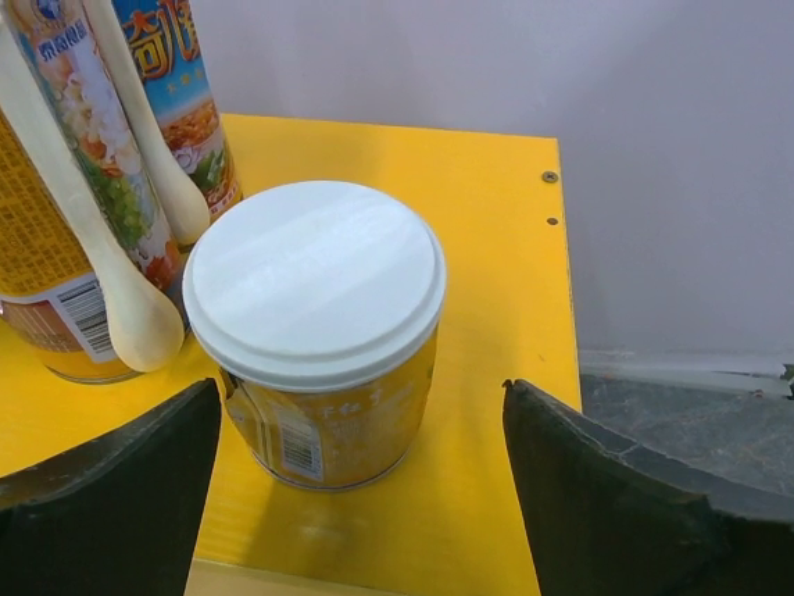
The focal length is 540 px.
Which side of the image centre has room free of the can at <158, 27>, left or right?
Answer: right
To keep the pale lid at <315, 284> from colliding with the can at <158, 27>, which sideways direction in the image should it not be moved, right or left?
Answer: left
